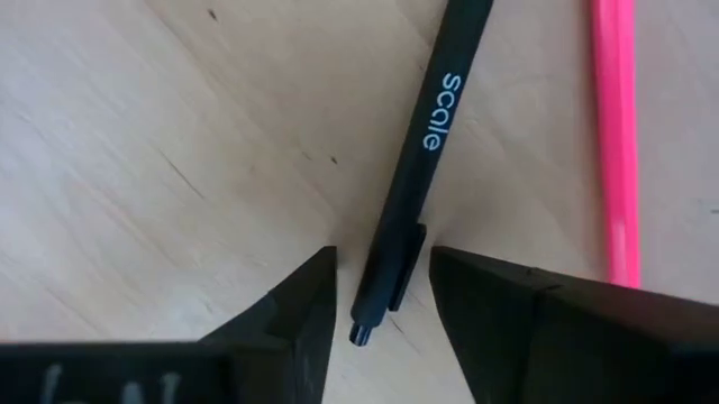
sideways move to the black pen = Right 0.2 inches.
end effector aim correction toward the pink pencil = Right 2.0 inches and up 1.6 inches.
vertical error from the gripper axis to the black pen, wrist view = Up 1.2 inches.
